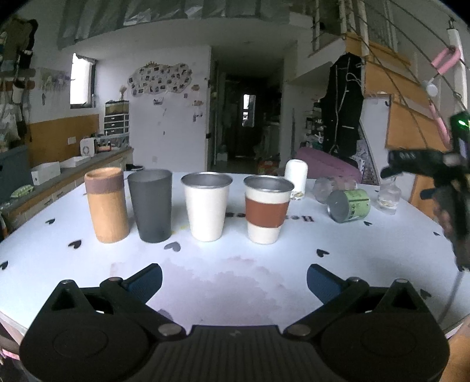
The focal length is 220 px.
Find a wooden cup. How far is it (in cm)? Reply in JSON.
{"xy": [106, 204], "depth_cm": 31.5}
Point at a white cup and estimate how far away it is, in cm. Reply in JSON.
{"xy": [207, 206], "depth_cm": 34.1}
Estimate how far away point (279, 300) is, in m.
0.26
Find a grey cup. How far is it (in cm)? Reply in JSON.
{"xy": [151, 205], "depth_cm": 32.7}
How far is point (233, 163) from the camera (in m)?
4.18
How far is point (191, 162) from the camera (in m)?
2.95
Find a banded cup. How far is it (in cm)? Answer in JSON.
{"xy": [268, 208], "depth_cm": 33.8}
